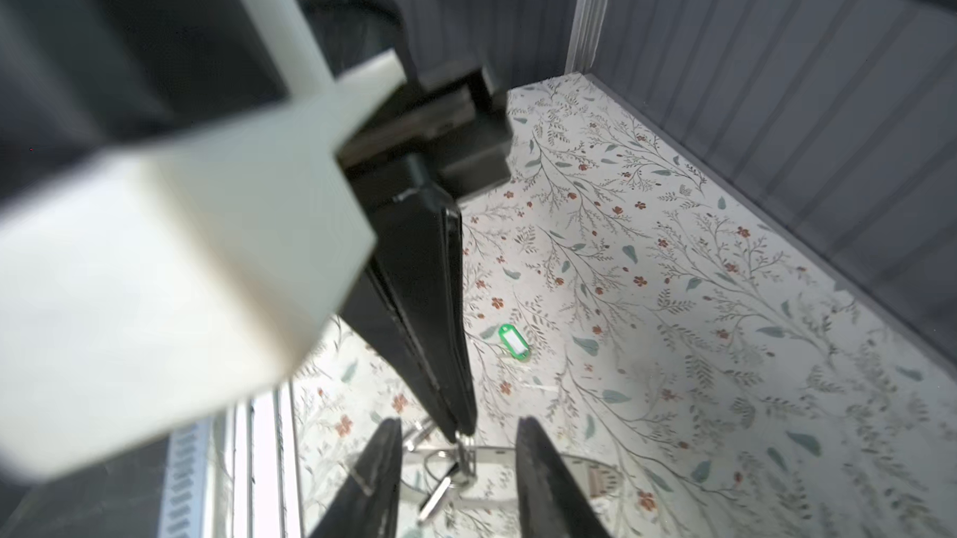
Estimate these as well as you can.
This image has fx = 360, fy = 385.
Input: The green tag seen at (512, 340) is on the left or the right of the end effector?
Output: Right, I think.
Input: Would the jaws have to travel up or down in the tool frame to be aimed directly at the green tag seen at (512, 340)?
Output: Shift down.
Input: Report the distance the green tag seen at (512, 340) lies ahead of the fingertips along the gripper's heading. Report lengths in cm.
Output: 28.0 centimeters in the pointing direction.
